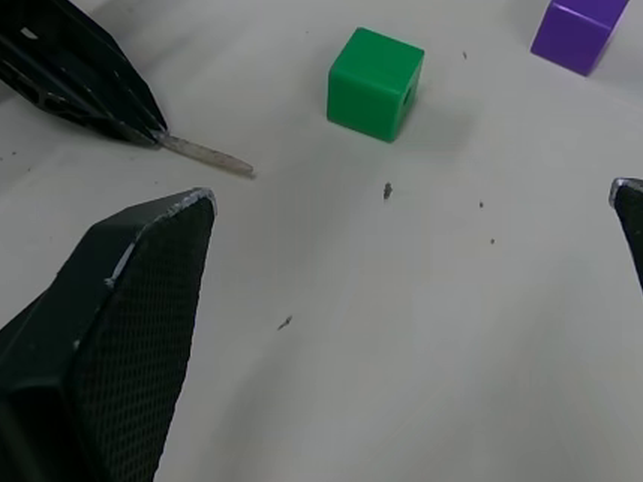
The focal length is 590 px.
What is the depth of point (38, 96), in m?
0.21
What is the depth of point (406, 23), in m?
0.28
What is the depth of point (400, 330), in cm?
18.9
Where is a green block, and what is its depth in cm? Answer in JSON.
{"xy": [376, 84], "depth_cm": 21.6}
